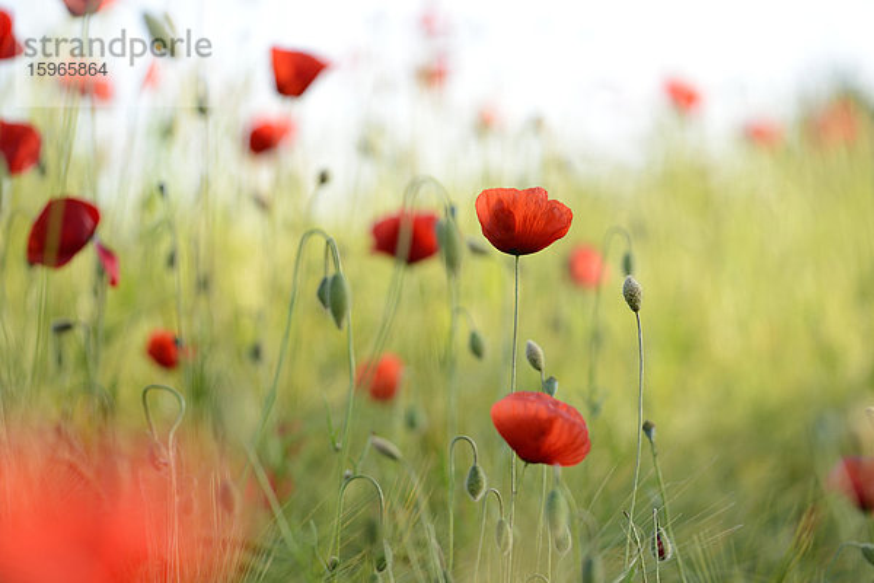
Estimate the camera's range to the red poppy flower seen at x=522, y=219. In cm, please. Estimated at 72.0 centimeters.
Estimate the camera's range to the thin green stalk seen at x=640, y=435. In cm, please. Estimated at 72.7 centimeters.
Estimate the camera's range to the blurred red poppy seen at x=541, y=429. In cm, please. Estimated at 67.5 centimeters.
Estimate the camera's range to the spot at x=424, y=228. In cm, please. Estimated at 98.1 centimeters.
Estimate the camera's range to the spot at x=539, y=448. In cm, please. Estimated at 68.5 centimeters.
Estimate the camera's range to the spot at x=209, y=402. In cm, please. Estimated at 95.9 centimeters.
